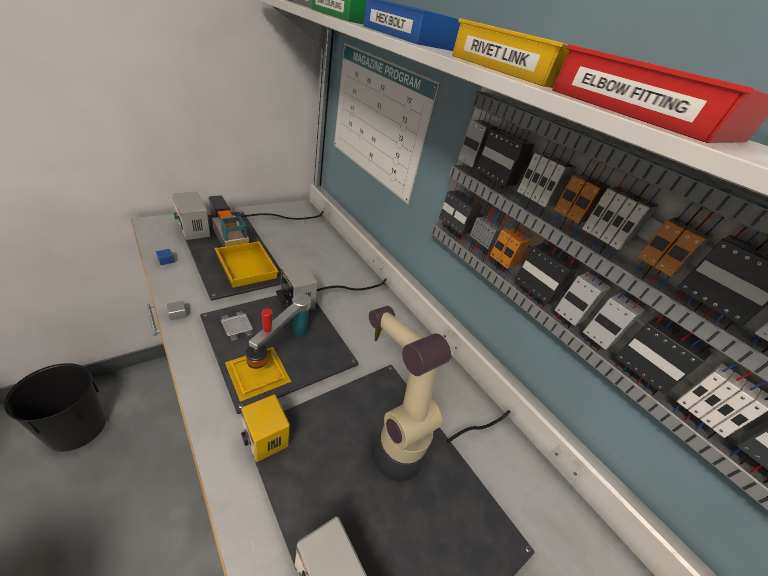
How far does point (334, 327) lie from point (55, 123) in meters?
1.018

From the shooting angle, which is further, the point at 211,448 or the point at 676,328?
the point at 211,448

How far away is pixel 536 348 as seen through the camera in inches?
32.73

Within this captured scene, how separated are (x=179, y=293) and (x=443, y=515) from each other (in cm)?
90.7

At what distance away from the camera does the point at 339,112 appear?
1.290 m

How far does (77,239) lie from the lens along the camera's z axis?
4.055ft

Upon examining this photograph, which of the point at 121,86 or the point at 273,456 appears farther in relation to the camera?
the point at 121,86

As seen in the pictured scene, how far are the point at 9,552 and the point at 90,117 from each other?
1401mm

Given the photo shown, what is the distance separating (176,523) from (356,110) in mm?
1601

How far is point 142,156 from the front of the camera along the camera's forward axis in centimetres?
119.2

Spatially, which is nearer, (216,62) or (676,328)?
(676,328)

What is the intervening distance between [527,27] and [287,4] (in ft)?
2.058

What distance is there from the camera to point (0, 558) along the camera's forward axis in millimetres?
1098

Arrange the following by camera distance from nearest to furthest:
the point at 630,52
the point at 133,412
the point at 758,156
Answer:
the point at 758,156 < the point at 630,52 < the point at 133,412

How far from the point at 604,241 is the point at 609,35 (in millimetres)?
339

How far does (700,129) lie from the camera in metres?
0.349

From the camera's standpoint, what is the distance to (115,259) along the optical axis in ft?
4.423

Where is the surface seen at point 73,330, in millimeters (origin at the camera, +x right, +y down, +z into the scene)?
(-1275, 175, 1426)

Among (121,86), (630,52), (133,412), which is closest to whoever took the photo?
(630,52)

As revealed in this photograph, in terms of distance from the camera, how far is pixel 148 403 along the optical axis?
61.37 inches

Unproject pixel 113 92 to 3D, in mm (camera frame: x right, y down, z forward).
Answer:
(-819, -592, 1052)

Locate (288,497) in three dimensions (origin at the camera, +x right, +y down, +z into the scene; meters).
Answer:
(-0.183, 0.401, 0.664)

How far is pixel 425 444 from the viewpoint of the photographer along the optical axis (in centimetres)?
68.1
